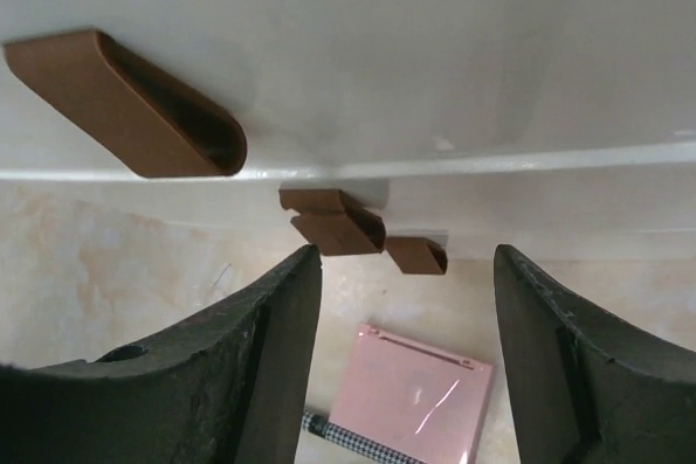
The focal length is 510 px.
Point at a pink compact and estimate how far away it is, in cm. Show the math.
Pixel: (415, 388)
Endpoints: (344, 377), (482, 421)
Apparent size = √((482 − 344)² + (421 − 377)²) = 145 px
Physical size ≈ 7.4 cm
Distance = focal length × physical size / apparent size = 510 × 7.4 / 145 = 26.0 cm
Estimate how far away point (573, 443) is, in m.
0.077
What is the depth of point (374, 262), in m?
0.280
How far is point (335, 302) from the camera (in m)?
0.282
